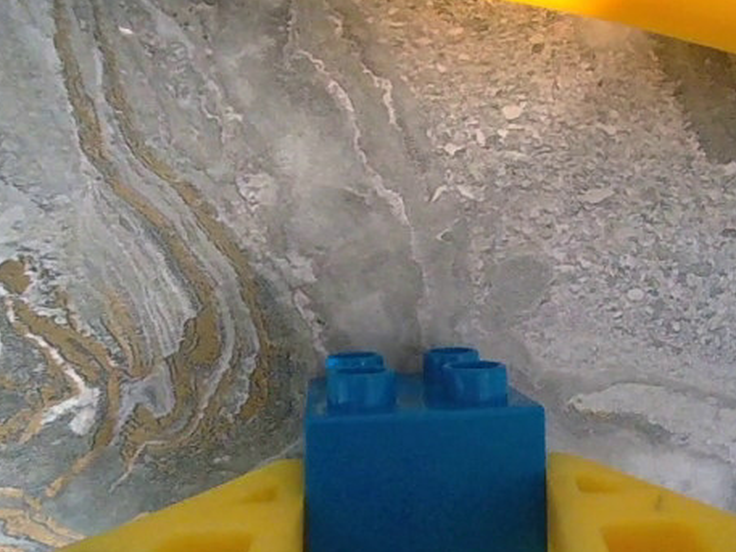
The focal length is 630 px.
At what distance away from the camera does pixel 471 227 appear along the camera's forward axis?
4.50 inches

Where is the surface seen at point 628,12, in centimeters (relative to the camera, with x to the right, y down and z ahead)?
(3.7, -3.8, 8.5)

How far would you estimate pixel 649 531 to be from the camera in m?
0.069

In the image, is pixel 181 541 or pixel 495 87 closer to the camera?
pixel 181 541

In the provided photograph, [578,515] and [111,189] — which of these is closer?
[578,515]

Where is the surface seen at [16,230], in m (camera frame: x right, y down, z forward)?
(-0.057, -0.007, 0.106)

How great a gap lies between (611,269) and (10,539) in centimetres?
11.3

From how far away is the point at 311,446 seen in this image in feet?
0.274

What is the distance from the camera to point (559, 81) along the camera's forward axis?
4.57 inches

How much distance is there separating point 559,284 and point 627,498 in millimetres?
49

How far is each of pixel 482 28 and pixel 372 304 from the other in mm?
55

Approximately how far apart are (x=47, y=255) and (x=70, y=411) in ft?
0.085

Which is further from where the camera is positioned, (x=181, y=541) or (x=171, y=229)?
(x=171, y=229)

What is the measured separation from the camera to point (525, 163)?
115mm

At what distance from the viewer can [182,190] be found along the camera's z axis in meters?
0.109

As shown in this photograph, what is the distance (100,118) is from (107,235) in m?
0.020

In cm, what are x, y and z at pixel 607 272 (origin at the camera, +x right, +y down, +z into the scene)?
(4.6, -0.1, 11.7)

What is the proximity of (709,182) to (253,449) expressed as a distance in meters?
0.100

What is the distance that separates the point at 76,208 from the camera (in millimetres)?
107

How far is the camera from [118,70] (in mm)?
107

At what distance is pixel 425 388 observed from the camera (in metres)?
0.098
